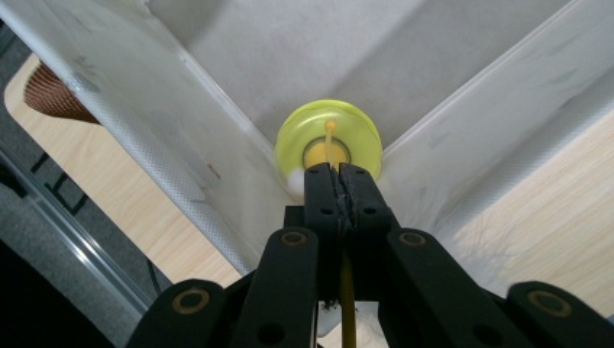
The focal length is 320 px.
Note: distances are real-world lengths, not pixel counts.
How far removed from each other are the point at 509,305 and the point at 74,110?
18.3cm

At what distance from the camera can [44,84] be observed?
14.2cm

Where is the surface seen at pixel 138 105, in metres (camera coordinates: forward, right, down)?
(0.155, -0.084, -0.034)

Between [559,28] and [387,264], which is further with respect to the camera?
[559,28]

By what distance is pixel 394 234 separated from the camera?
77 millimetres

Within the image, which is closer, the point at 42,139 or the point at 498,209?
the point at 498,209

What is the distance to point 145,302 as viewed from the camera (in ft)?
3.604

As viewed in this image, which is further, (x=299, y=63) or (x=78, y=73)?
(x=299, y=63)

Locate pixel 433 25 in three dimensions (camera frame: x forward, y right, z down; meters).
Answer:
(0.282, 0.114, -0.134)

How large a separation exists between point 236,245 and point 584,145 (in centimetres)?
33.5

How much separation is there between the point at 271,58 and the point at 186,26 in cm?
8.9

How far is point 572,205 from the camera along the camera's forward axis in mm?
303

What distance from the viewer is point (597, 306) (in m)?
0.318

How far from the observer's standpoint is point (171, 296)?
0.059 meters

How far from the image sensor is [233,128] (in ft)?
0.930

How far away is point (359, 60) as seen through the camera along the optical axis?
0.294 m

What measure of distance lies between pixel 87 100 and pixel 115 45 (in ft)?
0.259

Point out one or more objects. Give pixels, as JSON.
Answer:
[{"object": "round yellow-green toy", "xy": [362, 134]}, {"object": "thin yellow cord", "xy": [330, 138]}]
